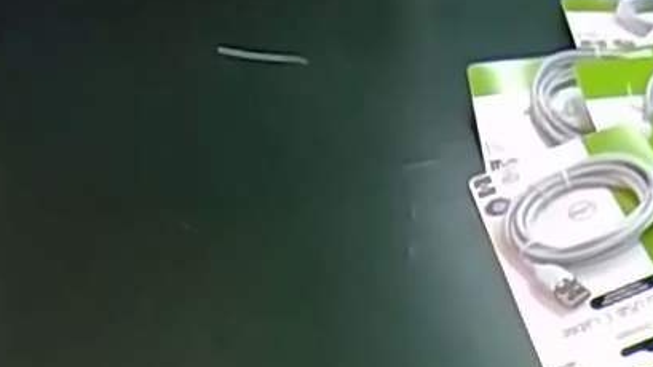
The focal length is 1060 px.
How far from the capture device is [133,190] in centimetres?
102.9

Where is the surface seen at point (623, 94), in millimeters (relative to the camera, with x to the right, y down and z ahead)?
(168, -51, 589)

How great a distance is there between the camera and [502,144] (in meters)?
0.618

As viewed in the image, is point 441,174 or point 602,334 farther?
point 441,174

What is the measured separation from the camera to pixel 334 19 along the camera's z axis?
2.688ft

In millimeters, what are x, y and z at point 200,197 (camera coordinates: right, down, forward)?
(-114, 13, 998)

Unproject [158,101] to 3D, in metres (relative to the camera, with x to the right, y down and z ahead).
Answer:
(-0.142, -0.070, 0.942)

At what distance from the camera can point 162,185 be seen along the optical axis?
3.307 ft

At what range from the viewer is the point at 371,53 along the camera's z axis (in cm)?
81.4

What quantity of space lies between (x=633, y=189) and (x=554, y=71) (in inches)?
5.25

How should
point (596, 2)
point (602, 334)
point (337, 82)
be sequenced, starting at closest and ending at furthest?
point (602, 334), point (596, 2), point (337, 82)

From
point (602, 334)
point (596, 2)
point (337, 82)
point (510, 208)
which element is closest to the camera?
point (602, 334)

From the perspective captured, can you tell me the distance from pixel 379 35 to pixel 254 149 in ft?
0.546

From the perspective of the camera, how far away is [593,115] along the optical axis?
1.975 ft

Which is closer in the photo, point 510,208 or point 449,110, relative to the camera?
point 510,208

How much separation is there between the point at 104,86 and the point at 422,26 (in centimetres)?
30.1

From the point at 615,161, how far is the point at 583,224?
1.45 inches

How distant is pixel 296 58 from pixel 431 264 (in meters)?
0.255

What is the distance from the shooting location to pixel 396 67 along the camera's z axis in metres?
0.776

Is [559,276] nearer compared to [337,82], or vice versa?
[559,276]

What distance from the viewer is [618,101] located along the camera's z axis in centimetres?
58.9

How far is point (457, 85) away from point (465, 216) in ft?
0.486

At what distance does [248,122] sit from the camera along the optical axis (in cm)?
91.0
